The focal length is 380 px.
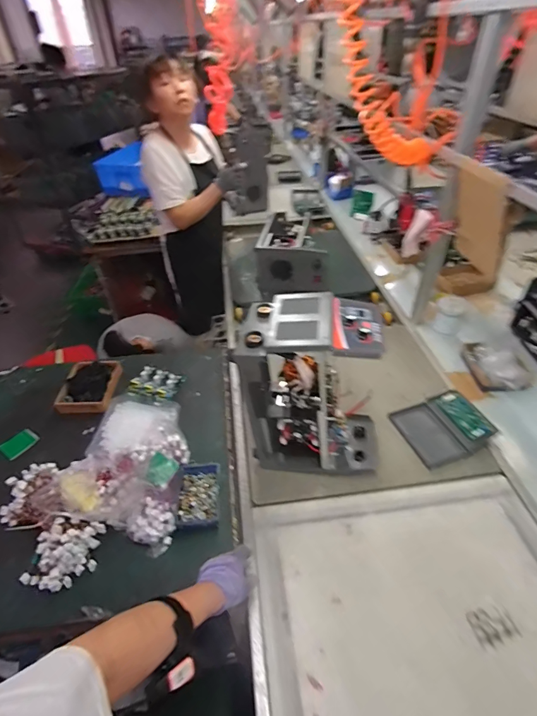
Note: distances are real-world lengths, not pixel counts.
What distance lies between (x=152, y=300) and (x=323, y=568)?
2.035 metres

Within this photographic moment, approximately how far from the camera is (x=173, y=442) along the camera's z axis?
3.071ft

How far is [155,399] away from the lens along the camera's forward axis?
111.6cm

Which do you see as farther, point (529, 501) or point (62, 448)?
point (62, 448)

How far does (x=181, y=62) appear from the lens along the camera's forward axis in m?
1.315

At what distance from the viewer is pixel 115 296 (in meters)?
2.382

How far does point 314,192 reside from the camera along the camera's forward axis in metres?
2.294

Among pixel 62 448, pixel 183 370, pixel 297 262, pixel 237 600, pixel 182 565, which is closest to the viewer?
pixel 237 600

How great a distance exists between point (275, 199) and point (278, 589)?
208.9cm

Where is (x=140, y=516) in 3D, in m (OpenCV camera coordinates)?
(-0.271, 0.335, 0.808)

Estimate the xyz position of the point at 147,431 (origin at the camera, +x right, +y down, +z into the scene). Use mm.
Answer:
(-312, 190, 983)

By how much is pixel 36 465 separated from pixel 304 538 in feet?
2.108

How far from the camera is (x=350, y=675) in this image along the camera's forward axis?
0.640 m

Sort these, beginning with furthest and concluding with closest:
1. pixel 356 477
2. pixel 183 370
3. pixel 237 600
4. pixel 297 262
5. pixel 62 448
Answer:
pixel 297 262, pixel 183 370, pixel 62 448, pixel 356 477, pixel 237 600

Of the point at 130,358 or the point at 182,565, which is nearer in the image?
the point at 182,565

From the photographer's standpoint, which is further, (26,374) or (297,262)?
(297,262)

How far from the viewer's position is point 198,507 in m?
0.832

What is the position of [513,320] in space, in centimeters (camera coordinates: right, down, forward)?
(82.9, -12.7, 129.0)

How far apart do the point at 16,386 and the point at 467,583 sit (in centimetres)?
131.6

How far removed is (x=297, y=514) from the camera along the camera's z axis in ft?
2.759

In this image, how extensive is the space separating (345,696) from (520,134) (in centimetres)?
276.3

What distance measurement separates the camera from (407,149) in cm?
111.9

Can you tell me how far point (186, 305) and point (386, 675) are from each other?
1580mm
